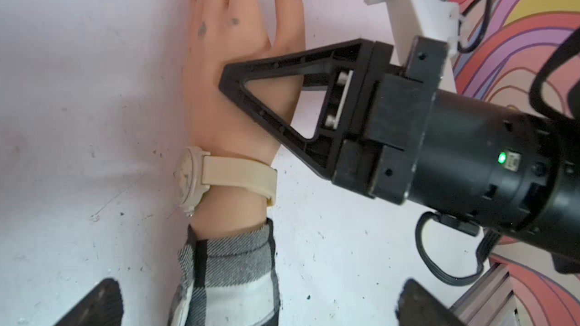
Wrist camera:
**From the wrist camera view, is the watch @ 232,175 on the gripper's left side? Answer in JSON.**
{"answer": true}

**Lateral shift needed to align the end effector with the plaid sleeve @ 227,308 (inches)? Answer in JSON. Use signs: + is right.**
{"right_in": -0.5}

